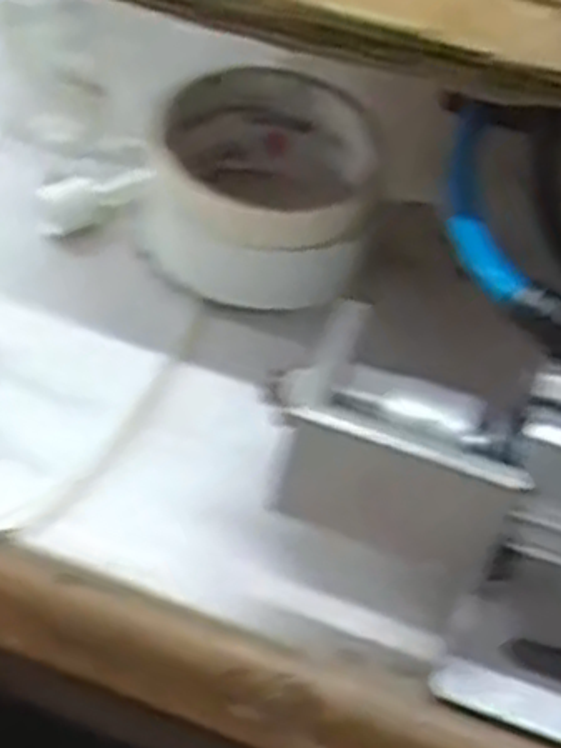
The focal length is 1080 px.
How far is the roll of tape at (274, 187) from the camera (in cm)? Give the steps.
Edges: (260, 66), (260, 310)
Real span ≈ 9.4 cm
Apparent span = 310 - 66 = 244 px
Distance = focal length · real span / apparent span = 1080 · 9.4 / 244 = 41.6 cm
